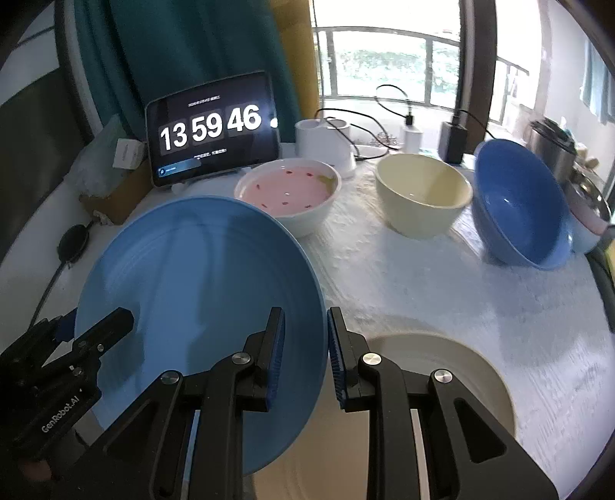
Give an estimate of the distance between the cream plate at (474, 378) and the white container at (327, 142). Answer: 36.3 centimetres
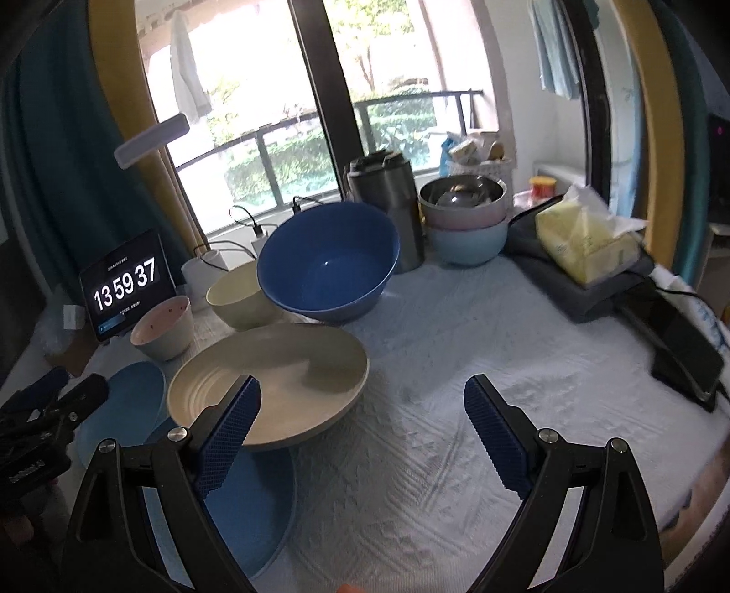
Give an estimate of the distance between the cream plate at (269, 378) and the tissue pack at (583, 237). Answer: 37.2 centimetres
